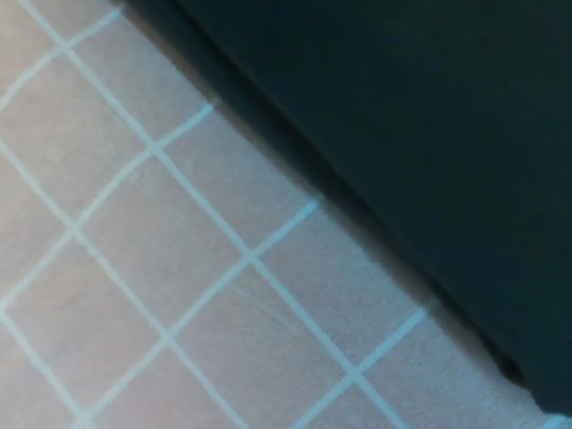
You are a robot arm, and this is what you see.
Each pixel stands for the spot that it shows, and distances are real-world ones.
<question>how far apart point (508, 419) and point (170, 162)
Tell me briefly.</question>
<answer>0.133 m or so.</answer>
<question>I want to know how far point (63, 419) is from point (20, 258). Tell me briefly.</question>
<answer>Around 0.055 m, point to point.</answer>
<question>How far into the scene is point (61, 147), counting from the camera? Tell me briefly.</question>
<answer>The camera is 0.322 m from point (61, 147).</answer>
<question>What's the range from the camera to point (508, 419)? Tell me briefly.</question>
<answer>Around 0.286 m.</answer>
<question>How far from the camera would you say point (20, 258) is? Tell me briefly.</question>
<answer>About 0.323 m from the camera.</answer>
